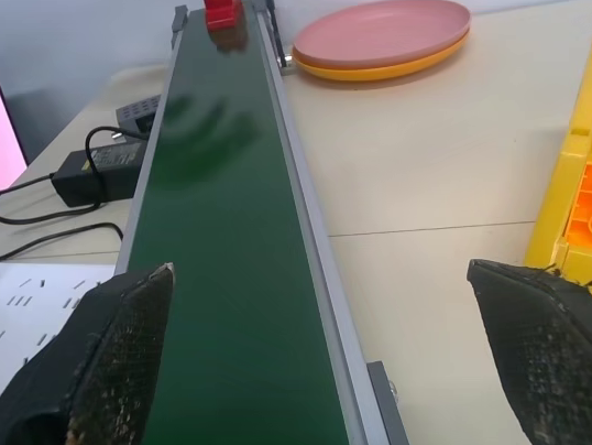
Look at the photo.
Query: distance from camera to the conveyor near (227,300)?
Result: About 17.5 centimeters
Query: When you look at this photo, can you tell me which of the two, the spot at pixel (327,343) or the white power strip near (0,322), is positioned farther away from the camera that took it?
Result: The white power strip near (0,322)
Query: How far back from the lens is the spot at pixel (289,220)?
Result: About 20.8 centimeters
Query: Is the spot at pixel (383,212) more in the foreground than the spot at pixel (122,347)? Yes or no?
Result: No
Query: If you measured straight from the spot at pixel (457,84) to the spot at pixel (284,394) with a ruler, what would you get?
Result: About 38.2 centimeters
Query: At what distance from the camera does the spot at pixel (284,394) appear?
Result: About 13.8 centimeters
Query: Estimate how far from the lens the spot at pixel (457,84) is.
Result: About 42.8 centimeters
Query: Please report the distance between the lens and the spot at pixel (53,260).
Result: About 33.3 centimeters
